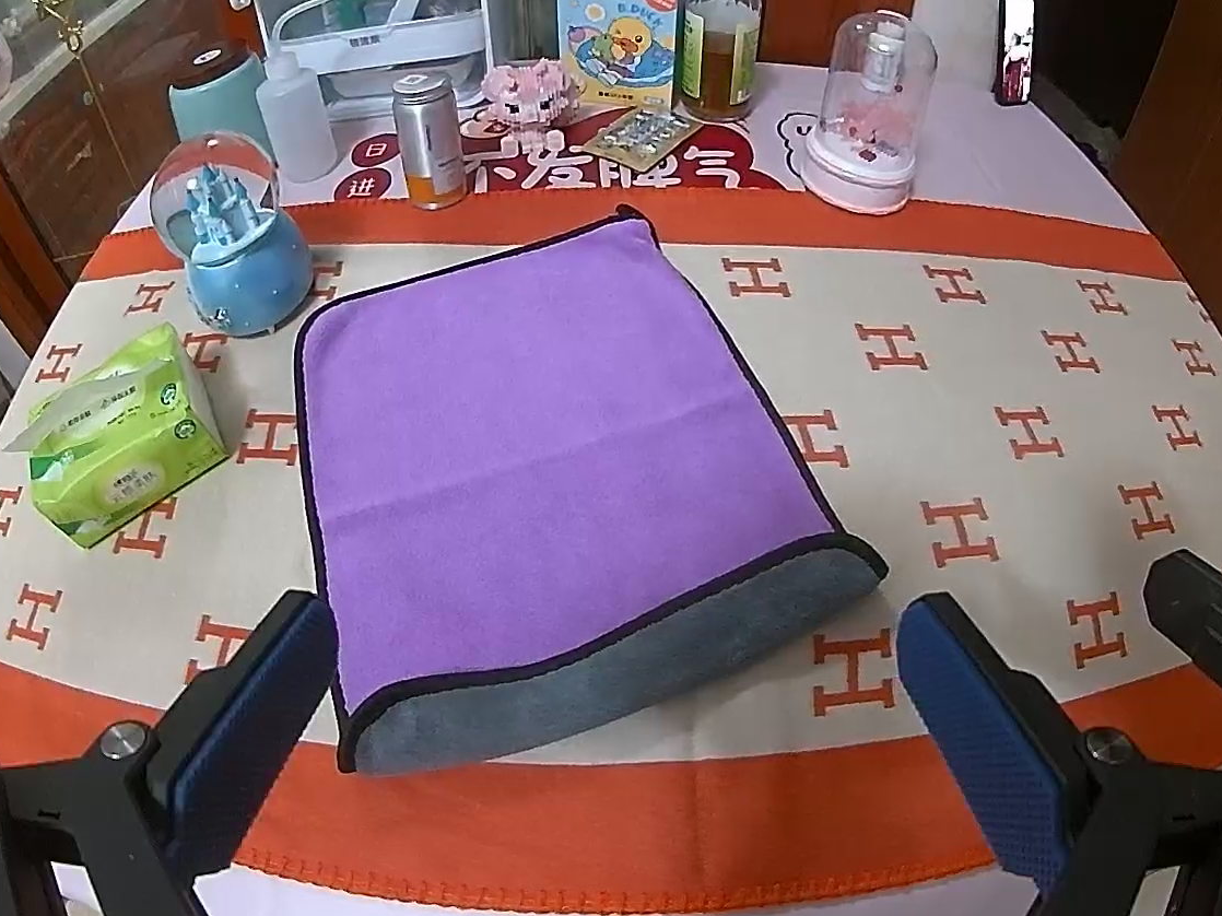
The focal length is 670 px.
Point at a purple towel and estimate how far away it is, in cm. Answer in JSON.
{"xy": [580, 518], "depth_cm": 37.5}
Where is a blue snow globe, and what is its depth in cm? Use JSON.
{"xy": [222, 222], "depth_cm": 40.6}
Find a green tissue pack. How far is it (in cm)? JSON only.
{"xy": [131, 430], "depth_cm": 34.0}
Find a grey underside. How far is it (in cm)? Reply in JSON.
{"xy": [744, 622], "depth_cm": 32.3}
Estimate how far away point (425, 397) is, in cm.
42.3
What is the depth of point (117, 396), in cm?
35.0
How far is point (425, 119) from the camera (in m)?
0.491
